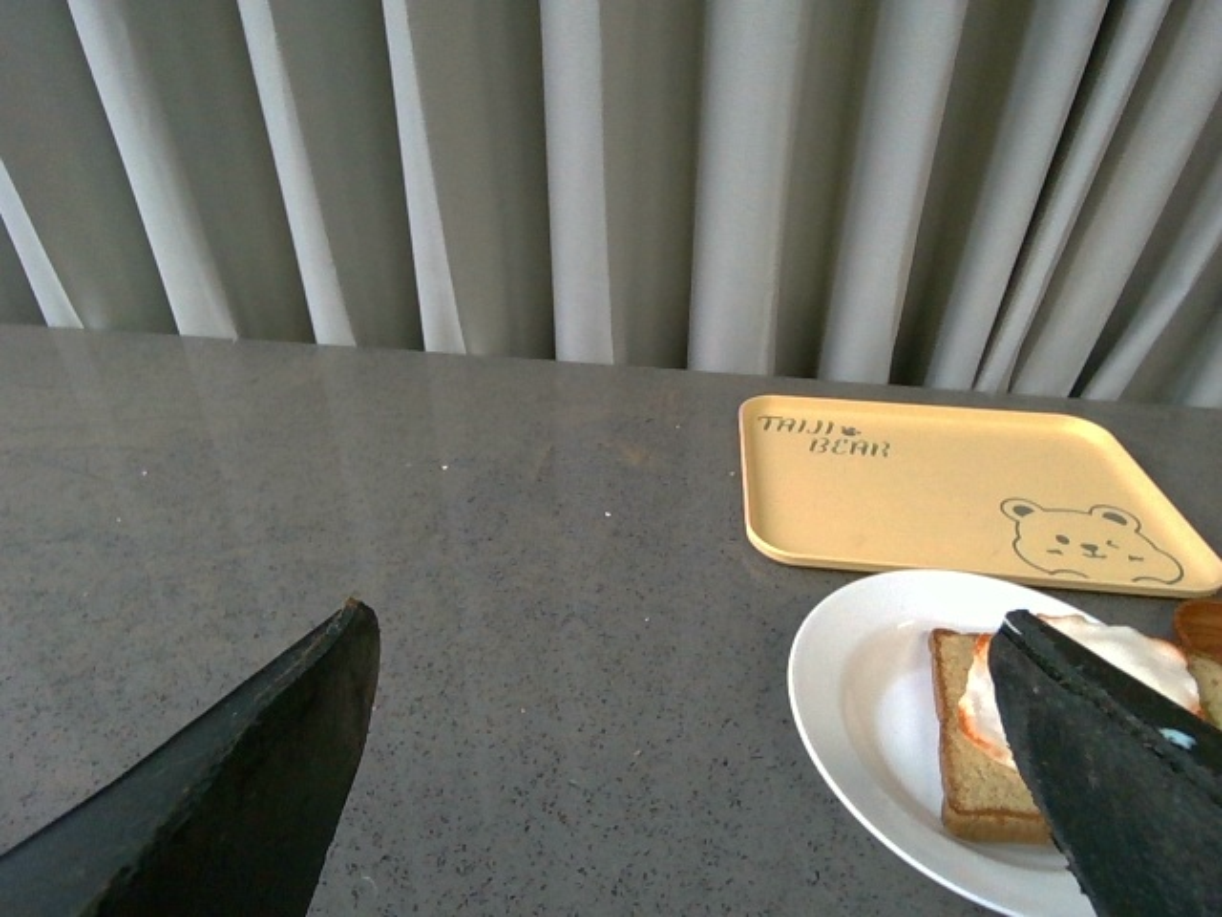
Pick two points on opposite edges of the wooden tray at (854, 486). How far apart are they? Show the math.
Real size ≈ 30.4 cm
Opposite edges: (744, 474), (1177, 511)
Size in the image = sqrt((1177 - 744)^2 + (511 - 474)^2) = 435 px
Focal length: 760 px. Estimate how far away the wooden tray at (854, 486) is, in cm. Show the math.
Distance = focal length * real size / size in the image = 760 * 30.4 / 435 = 53.1 cm
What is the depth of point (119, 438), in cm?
62.5
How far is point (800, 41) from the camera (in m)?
0.564
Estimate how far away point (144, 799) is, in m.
0.065
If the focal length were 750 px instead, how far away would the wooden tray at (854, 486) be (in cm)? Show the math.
Distance = focal length * real size / size in the image = 750 * 30.4 / 435 = 52.4 cm
